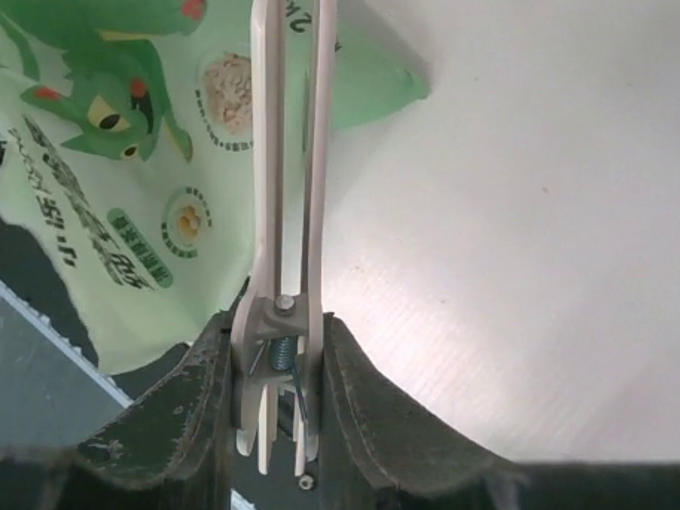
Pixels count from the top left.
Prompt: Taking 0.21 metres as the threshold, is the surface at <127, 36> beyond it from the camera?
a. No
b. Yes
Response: b

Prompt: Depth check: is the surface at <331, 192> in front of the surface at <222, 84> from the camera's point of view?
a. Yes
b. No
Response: b

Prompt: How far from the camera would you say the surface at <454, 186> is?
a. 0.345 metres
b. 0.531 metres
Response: a

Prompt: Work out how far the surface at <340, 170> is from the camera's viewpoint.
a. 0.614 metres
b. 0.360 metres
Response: b

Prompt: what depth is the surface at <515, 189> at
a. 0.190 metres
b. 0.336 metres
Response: b

